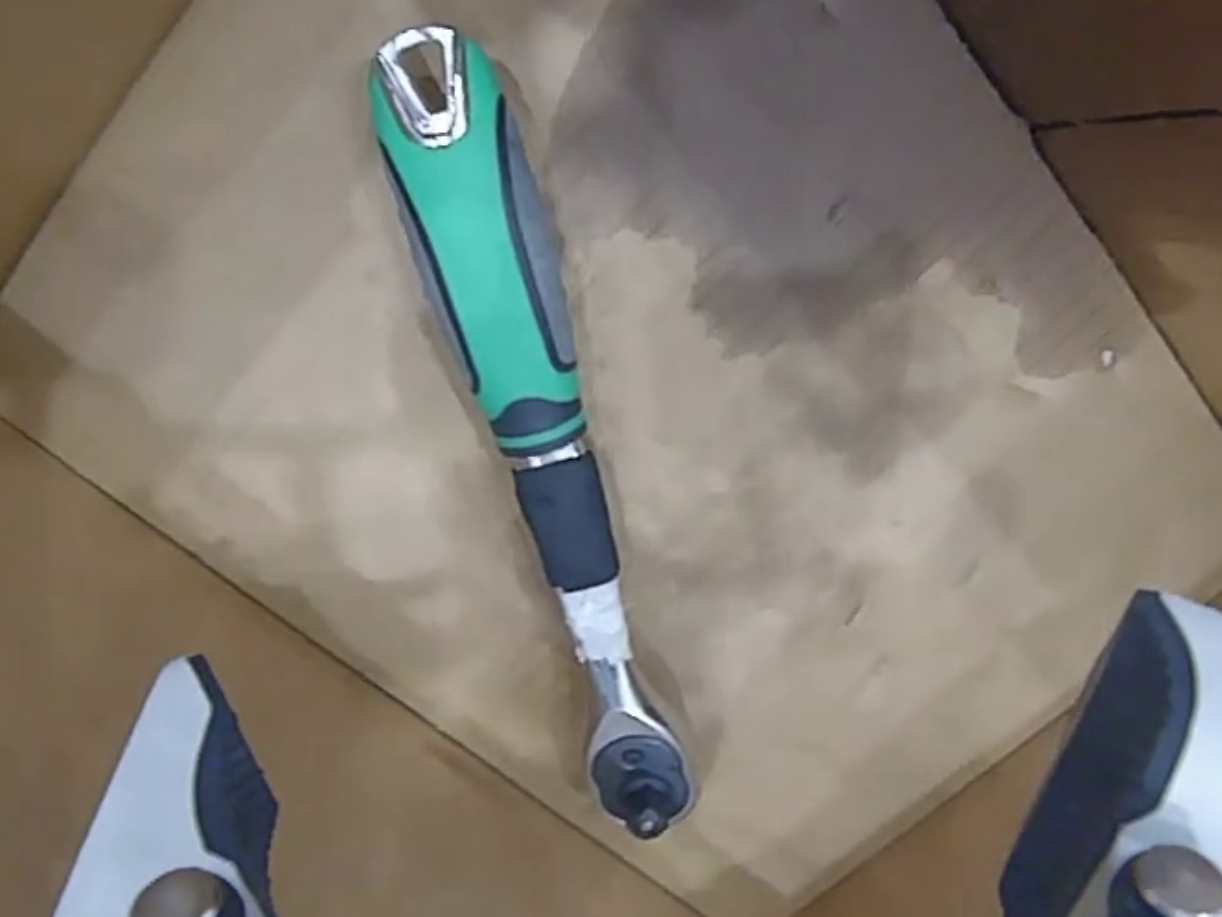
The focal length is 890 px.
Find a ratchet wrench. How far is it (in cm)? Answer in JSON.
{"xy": [488, 278], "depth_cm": 18.5}
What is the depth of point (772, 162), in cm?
20.2
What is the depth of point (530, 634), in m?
0.25
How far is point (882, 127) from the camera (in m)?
0.20
